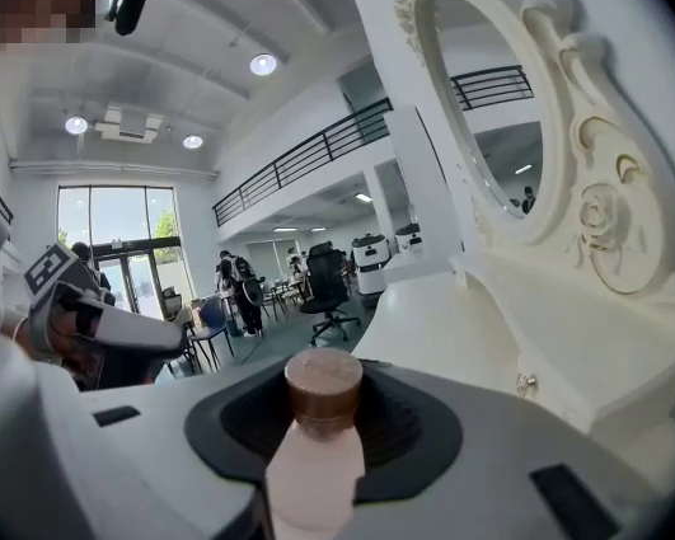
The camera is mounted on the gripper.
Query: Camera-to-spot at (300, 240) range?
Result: Looks like 23.2 feet.
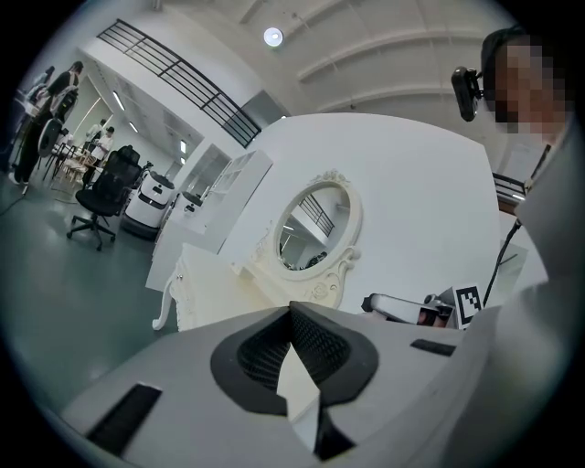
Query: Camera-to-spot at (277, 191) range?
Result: Looks like 4.1 feet.
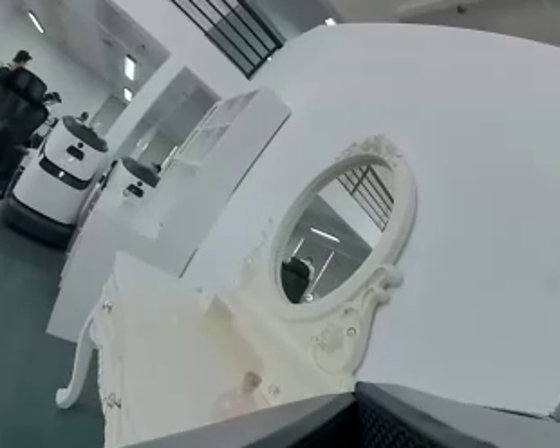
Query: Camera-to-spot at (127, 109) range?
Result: Looks like 10.2 feet.
